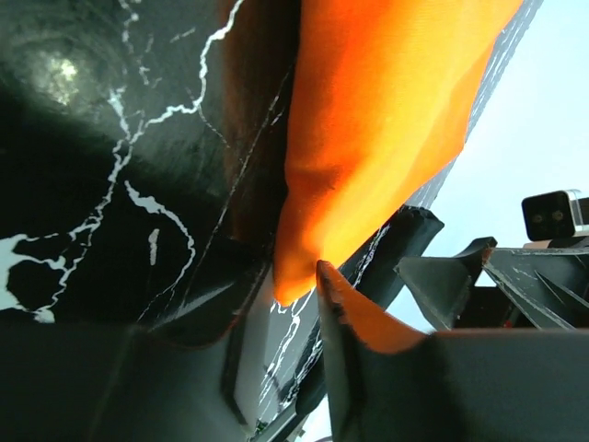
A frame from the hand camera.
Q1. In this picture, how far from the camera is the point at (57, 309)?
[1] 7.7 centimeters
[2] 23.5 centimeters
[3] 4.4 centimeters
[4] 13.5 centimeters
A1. 1

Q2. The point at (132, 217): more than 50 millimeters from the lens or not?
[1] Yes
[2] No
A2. 1

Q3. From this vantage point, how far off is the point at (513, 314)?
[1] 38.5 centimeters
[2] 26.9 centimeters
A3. 2

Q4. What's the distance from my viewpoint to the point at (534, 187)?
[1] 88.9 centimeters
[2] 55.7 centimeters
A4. 2

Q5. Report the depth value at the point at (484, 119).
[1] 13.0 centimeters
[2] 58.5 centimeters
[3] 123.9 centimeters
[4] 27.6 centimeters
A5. 2

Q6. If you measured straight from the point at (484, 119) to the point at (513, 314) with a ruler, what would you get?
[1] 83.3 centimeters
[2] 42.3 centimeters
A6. 2

